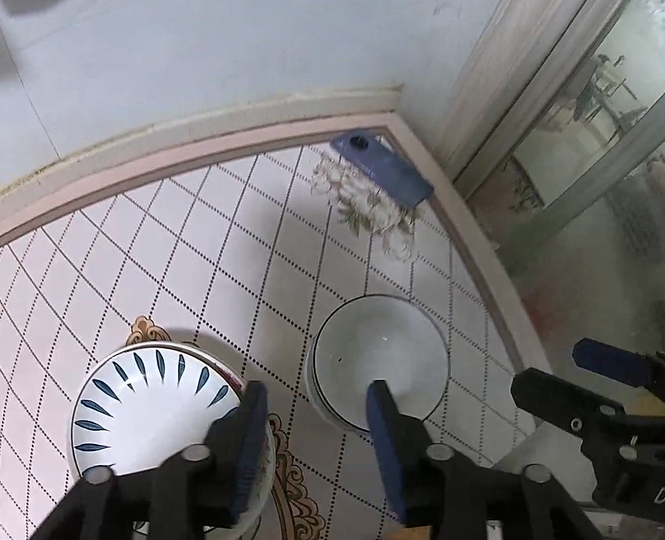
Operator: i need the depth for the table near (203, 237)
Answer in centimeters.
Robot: Looks like 36.6 centimeters.
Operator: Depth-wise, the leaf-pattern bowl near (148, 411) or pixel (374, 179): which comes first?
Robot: The leaf-pattern bowl near (148, 411) is nearer the lens.
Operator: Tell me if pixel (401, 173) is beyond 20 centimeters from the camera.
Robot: yes
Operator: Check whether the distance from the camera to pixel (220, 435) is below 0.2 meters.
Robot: yes
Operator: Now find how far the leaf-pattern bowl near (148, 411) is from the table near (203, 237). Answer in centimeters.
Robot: roughly 20.3 centimeters
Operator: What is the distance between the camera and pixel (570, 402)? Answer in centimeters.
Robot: I'd estimate 10.0 centimeters.
